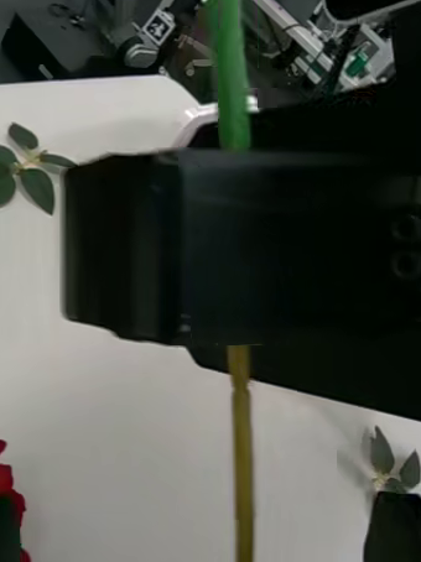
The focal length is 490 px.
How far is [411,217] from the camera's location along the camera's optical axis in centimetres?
8.0

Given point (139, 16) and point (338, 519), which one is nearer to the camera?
point (338, 519)

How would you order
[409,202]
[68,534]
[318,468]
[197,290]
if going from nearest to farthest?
1. [197,290]
2. [409,202]
3. [68,534]
4. [318,468]

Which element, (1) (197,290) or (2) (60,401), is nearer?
(1) (197,290)

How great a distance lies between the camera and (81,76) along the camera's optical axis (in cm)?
195.5

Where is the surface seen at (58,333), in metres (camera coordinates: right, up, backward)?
(-0.127, -0.044, -0.405)

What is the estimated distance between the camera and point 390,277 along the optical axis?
0.259 feet

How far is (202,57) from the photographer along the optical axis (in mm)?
3441

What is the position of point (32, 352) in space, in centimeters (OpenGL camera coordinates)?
(-14.0, -5.6, -37.9)

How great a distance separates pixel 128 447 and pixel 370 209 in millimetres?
350

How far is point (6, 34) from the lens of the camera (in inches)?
79.15

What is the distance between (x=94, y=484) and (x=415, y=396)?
0.312 m

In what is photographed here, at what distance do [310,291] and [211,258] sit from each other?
18 mm

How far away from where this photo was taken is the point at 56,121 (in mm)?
591

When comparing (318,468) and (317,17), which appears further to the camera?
(317,17)

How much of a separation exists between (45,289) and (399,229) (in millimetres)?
389

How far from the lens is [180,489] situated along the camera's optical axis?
0.390 meters

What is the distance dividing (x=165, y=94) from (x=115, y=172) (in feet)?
2.834

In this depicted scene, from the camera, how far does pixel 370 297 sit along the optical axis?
7.8cm

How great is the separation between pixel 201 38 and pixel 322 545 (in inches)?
148.68

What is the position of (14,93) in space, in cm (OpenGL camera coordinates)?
(-23.8, 22.8, -57.2)

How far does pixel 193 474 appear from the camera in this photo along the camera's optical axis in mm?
405

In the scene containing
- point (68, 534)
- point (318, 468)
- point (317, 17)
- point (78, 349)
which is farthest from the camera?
point (317, 17)
